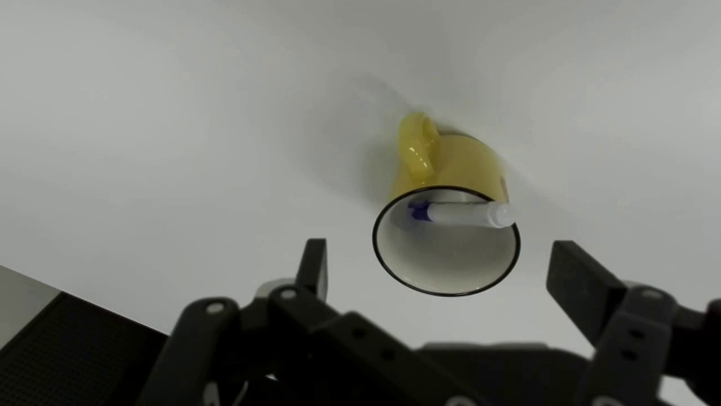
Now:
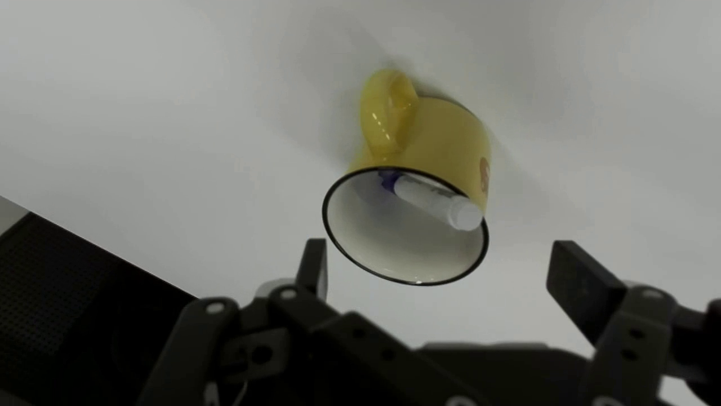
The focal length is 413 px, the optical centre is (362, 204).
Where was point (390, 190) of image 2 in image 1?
[424, 218]
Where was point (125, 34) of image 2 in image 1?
[182, 114]
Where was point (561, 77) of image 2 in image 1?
[555, 105]
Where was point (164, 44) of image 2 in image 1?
[216, 118]
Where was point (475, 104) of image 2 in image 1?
[486, 136]
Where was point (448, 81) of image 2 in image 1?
[461, 120]
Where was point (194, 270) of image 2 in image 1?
hidden
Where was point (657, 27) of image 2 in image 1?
[623, 58]
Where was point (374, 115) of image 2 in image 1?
[411, 148]
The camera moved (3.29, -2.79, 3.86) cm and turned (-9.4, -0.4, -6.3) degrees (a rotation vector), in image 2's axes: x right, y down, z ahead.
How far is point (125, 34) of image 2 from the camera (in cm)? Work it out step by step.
In image 1: (182, 114)
Lens distortion: small
Corrected for the turn = (182, 114) rotated by (9.4, 0.4, 6.3) degrees = (191, 20)
Disparity in x = 191 - 125 = 66 px
Pixels from centre = 191 - 362 = -171 px
Depth = (focal length * move right - pixels from centre * move ahead) / disparity = (413 * 3.29 - (-171) * 3.86) / 66 = (1358.77 - (-660.06)) / 66 = 2018.83 / 66 = 30.6 cm
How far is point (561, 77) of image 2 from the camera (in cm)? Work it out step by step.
In image 1: (555, 105)
Lens distortion: small
Corrected for the turn = (555, 105) rotated by (9.4, 0.4, 6.3) degrees = (583, 53)
Disparity in y = 53 - 77 = -24 px
Pixels from centre = 53 - 204 = -151 px
Depth = (focal length * move down - pixels from centre * move ahead) / disparity = (413 * (-2.79) - (-151) * 3.86) / (-24) = (-1152.27 - (-582.86)) / (-24) = -569.41 / (-24) = 23.7 cm
